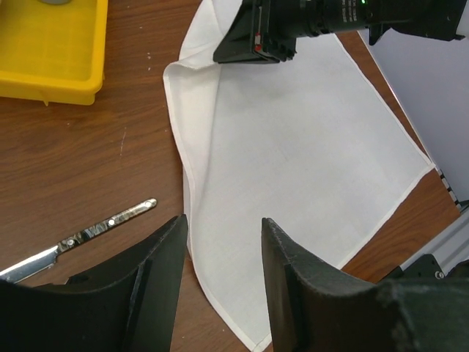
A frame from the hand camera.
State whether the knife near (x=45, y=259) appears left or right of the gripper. left
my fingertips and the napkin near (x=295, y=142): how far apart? 34.0cm
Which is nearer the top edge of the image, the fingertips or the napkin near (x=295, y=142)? the napkin near (x=295, y=142)
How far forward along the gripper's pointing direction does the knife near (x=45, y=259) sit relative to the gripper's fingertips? 5.8cm
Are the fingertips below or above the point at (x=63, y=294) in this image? above
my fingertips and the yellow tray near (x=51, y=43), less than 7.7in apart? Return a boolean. false
